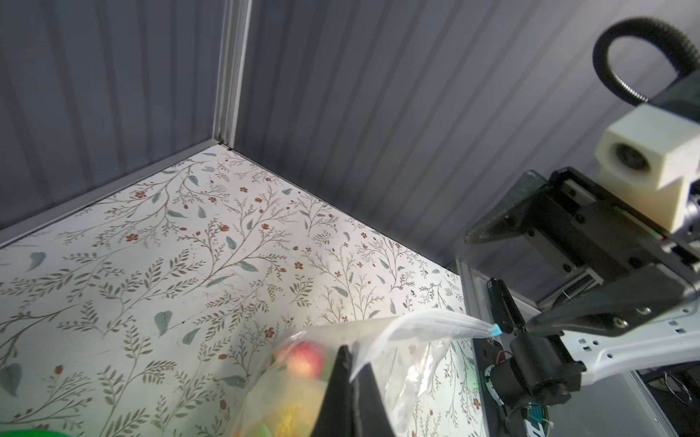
Estimate the camera's range to point <400, 292>. Answer in a sentence. The camera sees point <400, 292> at a depth of 52.1 cm.
Estimate the camera's range to point <547, 89>. Answer in a sentence. The camera sees point <547, 89> at a depth of 46.3 cm.
Estimate the camera's range to point <80, 412>. Answer in a sentence. The camera sees point <80, 412> at a depth of 23.7 cm.
Estimate the camera's range to point <246, 222>. Answer in a sentence. The camera sees point <246, 222> at a depth of 48.1 cm.
